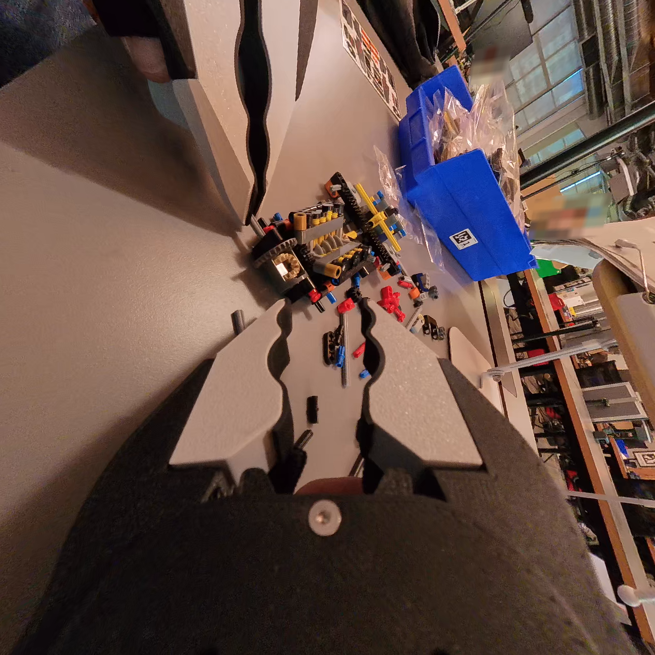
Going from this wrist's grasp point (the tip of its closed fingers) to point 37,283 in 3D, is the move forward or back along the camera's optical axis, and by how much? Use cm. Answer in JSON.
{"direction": "back", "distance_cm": 5.7}

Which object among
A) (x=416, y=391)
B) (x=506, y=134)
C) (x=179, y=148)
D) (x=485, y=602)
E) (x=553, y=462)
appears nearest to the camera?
(x=485, y=602)

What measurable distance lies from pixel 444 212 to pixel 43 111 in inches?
16.51

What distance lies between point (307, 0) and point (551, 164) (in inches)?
43.87

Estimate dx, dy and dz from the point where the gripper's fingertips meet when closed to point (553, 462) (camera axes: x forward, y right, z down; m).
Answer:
(3.657, 3.128, 1.885)

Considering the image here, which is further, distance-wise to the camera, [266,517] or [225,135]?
[225,135]

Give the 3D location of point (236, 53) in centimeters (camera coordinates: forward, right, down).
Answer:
(11.1, -3.7, -11.1)

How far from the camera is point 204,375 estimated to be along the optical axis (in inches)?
3.36

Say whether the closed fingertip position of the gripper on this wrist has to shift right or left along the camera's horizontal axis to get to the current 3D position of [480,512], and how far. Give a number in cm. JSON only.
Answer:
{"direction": "right", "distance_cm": 2.9}

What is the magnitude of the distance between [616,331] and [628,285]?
0.055 meters

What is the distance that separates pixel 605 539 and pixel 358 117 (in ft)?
6.176

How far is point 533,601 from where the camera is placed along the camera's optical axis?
0.133 ft

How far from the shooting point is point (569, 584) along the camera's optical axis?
0.148 feet

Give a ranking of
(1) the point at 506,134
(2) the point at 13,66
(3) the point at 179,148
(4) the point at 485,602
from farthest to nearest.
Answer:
(1) the point at 506,134 > (3) the point at 179,148 > (2) the point at 13,66 > (4) the point at 485,602

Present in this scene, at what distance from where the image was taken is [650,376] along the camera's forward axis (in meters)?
0.236

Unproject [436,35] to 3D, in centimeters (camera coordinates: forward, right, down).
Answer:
(58.2, 23.2, -61.9)

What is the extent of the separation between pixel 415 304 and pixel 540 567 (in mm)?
282

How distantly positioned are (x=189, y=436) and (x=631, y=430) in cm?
502.0

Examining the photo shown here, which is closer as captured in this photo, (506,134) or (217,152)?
(217,152)

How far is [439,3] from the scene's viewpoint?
1254 mm

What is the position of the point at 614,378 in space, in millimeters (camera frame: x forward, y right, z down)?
(2451, 2557, 455)

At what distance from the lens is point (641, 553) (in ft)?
8.456

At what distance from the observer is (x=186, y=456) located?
0.063 metres

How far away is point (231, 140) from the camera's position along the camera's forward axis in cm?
12.3

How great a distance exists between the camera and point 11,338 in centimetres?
8.8

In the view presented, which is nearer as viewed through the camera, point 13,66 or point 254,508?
point 254,508

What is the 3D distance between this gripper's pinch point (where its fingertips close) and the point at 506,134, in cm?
40.7
